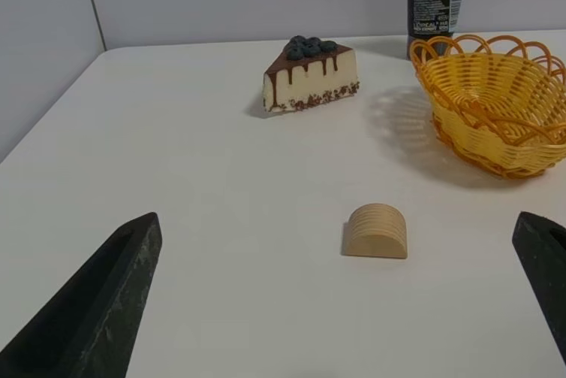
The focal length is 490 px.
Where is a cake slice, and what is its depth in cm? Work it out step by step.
Pixel: (312, 74)
Opposite edges: (307, 38), (312, 106)
Size in pixels = √((312 - 307)² + (106 - 38)²) = 68 px
True size ≈ 6.1 cm
Depth = focal length × true size / size in pixels = 490 × 6.1 / 68 = 44.0 cm
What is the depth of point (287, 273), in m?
0.280
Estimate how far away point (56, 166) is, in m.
0.390
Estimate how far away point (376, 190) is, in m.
0.341
